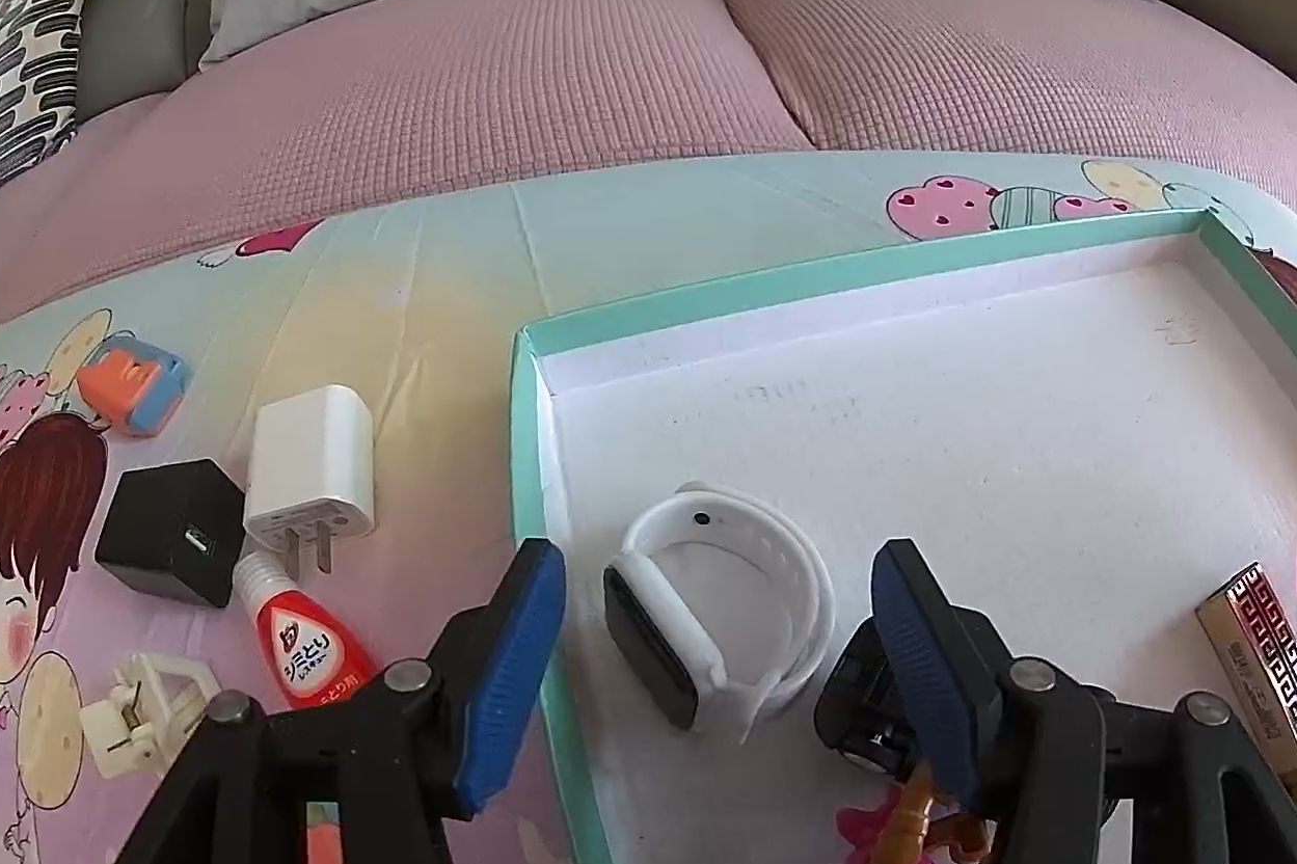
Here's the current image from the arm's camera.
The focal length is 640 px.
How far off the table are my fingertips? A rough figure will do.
approximately 3 cm
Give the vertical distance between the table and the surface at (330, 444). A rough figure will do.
approximately 2 cm
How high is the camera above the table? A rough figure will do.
approximately 16 cm
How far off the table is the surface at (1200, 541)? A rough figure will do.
approximately 0 cm
